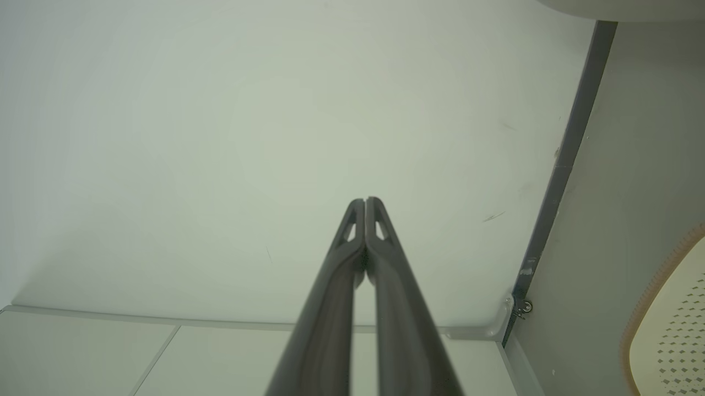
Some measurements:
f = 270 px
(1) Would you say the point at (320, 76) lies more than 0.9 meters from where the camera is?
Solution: No.
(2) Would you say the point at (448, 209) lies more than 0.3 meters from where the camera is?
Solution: Yes.
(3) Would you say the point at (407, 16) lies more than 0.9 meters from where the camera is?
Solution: No.
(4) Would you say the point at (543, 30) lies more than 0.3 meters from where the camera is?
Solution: Yes.
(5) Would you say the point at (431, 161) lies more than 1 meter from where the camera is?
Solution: No.
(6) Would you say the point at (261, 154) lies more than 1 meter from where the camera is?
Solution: No.
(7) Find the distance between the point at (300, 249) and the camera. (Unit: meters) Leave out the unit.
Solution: 0.909
